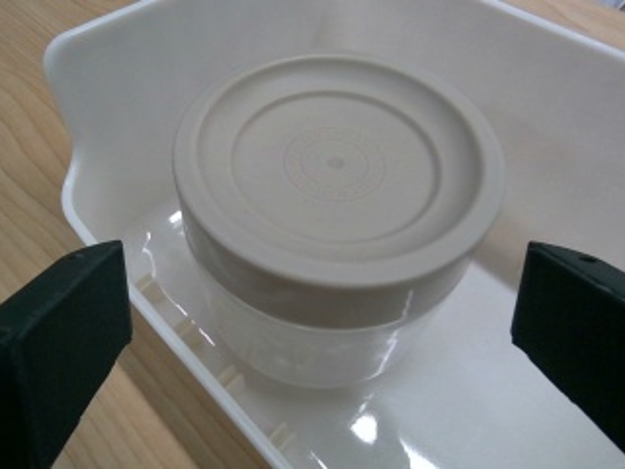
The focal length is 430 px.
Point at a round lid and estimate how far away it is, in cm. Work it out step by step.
Location: (338, 157)
Edge pixels: (174, 170), (500, 170)
Size in pixels = 500 - 174 = 326 px
True size ~ 7.5 cm
Depth = focal length * true size / size in pixels = 430 * 7.5 / 326 = 9.9 cm
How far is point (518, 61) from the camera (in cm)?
14.2
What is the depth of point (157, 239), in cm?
19.3
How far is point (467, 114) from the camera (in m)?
0.107
